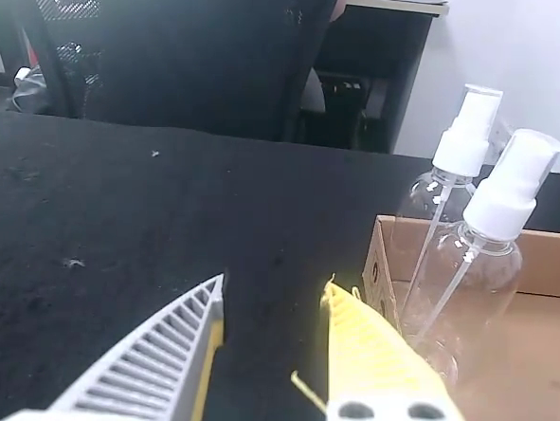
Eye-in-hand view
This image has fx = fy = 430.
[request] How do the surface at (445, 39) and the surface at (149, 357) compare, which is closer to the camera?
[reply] surface at (149, 357)
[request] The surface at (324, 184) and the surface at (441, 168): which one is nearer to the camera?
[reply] surface at (441, 168)
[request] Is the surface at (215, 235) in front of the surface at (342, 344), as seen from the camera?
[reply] No.
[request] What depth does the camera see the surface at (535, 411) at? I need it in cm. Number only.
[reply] 23.7
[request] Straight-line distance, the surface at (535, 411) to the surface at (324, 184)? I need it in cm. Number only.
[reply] 22.2
